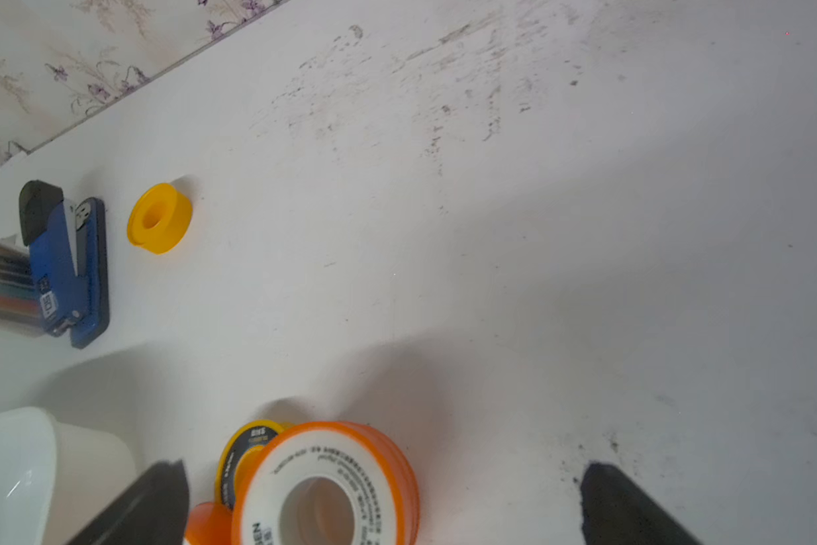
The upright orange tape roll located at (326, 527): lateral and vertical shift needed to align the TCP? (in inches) 0.9 inches to the left / 4.6 inches down
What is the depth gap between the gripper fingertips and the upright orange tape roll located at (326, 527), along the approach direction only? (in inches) 2.6 inches
